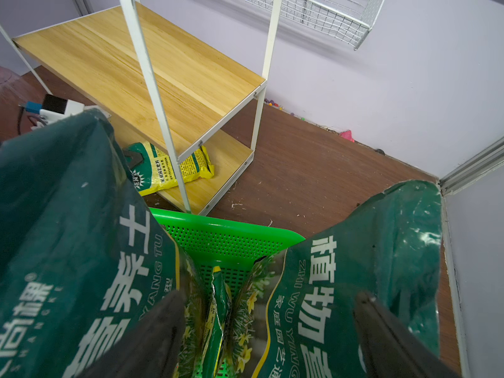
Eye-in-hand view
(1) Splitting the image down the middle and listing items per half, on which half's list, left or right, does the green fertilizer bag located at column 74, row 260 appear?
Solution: Left.
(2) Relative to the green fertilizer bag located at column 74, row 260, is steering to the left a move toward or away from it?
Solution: Toward.
